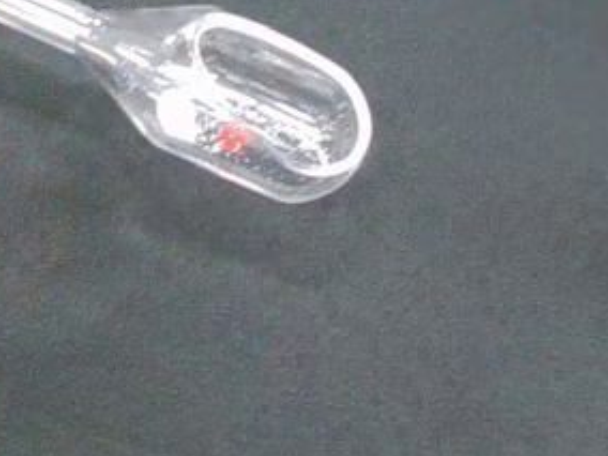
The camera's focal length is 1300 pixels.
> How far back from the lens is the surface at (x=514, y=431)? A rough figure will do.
11 inches
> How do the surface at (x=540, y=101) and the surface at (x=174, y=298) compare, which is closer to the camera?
the surface at (x=174, y=298)
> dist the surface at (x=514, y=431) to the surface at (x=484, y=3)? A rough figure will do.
5 inches
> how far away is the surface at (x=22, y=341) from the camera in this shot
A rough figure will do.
11 inches
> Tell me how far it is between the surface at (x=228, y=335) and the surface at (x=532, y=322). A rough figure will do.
3 inches
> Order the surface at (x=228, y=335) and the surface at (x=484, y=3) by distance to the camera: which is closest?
the surface at (x=228, y=335)
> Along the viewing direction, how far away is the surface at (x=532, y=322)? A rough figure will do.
12 inches
